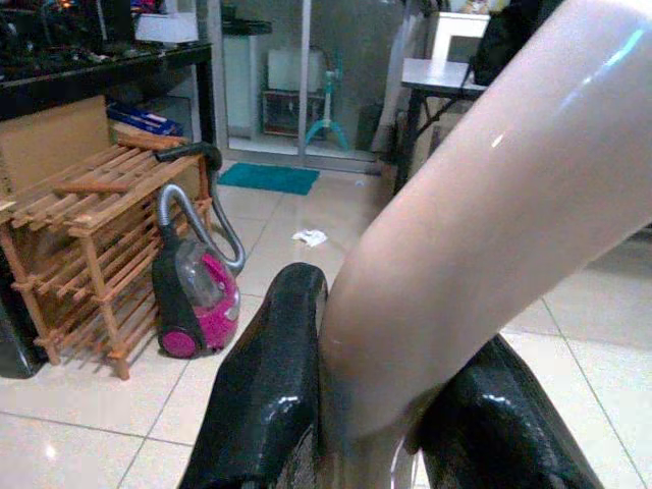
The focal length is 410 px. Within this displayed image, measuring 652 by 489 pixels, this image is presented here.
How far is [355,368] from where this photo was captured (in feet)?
0.206

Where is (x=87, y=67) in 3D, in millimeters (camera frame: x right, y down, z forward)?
(-682, -497, 1172)

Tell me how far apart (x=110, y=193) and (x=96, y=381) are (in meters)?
0.497

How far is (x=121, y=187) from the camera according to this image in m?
0.996

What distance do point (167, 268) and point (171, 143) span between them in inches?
16.95

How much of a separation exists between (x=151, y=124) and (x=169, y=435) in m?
1.052

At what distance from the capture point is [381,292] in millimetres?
59

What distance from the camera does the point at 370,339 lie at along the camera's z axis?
6.1 centimetres

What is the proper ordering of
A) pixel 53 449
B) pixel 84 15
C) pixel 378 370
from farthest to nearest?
pixel 84 15
pixel 53 449
pixel 378 370

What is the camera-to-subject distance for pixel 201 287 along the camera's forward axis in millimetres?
1094

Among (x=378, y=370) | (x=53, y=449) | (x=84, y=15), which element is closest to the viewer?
(x=378, y=370)

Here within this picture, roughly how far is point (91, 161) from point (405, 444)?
1.330 meters

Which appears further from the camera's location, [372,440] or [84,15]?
[84,15]

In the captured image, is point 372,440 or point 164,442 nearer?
point 372,440

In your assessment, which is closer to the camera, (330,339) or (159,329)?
(330,339)

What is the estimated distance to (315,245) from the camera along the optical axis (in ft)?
5.547

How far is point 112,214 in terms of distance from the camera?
930 millimetres

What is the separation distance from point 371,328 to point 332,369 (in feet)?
0.034

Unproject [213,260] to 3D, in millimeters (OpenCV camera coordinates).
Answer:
(-312, 53, 1147)

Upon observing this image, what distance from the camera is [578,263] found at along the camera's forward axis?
0.067 m

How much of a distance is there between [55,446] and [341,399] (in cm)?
114.4

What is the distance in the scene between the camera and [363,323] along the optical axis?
0.199 feet

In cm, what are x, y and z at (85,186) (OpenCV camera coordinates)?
(-58.0, -13.2, 98.9)
